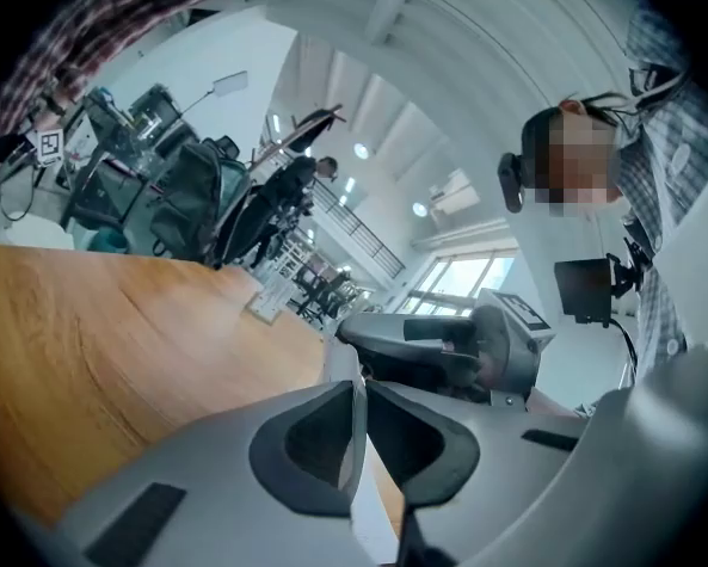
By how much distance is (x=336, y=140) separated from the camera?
507.2 centimetres

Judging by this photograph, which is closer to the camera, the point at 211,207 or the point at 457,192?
the point at 211,207

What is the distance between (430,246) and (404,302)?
2215 mm

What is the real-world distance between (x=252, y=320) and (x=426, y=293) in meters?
5.276

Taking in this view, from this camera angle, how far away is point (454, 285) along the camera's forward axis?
14.684 ft

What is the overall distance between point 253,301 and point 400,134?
579.9 centimetres

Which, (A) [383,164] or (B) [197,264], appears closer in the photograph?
(B) [197,264]

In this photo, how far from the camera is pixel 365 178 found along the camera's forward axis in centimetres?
569.4

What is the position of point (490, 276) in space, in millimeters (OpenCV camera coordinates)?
(3203, -194, 3684)

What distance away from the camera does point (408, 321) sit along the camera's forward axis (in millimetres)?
130

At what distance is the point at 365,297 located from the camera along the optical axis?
20.848ft

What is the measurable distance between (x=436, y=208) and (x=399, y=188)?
4.976ft

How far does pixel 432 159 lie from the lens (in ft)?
13.470

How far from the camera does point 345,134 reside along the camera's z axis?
4994 millimetres

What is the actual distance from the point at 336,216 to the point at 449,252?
397.9 centimetres

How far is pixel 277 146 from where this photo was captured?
708 millimetres

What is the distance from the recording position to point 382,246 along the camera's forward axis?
6.591 m

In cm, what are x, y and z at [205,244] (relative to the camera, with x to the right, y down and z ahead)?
(-55.9, -15.4, 56.9)

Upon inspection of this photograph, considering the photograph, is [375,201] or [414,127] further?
[375,201]

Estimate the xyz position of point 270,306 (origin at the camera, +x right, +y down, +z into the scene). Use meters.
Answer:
(-0.262, 0.070, 0.535)

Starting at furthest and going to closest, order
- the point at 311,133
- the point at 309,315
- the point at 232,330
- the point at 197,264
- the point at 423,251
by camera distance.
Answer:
1. the point at 423,251
2. the point at 309,315
3. the point at 311,133
4. the point at 197,264
5. the point at 232,330

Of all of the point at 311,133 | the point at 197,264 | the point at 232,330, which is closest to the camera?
the point at 232,330

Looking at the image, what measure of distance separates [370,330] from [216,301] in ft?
1.401
